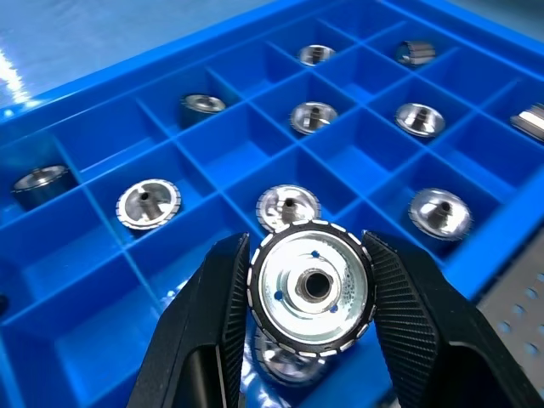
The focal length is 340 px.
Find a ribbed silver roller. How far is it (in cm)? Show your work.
Position in the image: (284, 204)
Edges: (257, 213), (316, 196)
Size in pixels = √((316 − 257)² + (213 − 196)²) = 61 px
True size ≈ 3.5 cm
Depth = focal length × true size / size in pixels = 340 × 3.5 / 61 = 19.5 cm
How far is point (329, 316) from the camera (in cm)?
9.0
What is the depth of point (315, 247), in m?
0.096
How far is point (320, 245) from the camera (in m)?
0.096
